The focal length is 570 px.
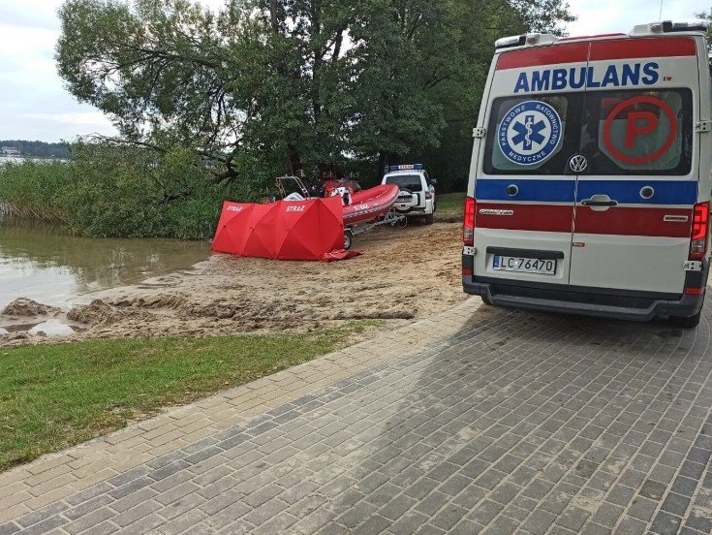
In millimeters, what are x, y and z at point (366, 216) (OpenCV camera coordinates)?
(330, -1596, 18125)

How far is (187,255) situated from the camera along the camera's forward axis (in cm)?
1900

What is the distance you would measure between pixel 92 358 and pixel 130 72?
23426 mm

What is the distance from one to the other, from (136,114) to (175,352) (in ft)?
78.1

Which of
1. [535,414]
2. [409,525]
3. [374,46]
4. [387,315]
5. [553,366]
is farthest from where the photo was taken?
[374,46]

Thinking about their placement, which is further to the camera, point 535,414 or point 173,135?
point 173,135

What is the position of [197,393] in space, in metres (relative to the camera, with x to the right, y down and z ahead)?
(-1.40, 1.11, 5.00)

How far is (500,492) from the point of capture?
3355 millimetres

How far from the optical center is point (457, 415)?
4.44 meters

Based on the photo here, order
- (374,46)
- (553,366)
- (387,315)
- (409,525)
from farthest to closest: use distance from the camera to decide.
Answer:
1. (374,46)
2. (387,315)
3. (553,366)
4. (409,525)

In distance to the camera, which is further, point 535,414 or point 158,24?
point 158,24

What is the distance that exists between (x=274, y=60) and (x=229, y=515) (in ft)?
72.8

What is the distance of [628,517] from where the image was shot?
3138mm

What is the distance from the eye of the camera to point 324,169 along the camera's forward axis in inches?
1007

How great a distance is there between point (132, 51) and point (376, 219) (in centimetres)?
1502

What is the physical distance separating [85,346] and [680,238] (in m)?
7.08

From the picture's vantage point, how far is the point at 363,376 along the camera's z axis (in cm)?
536

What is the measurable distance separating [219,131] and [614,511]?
2582 cm

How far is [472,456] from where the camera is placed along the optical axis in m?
3.79

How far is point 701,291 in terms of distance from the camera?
5.72 meters

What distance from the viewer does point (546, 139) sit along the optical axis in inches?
242

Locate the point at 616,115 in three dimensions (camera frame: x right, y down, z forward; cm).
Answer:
(259, -151, 582)

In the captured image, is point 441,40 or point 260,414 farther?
point 441,40
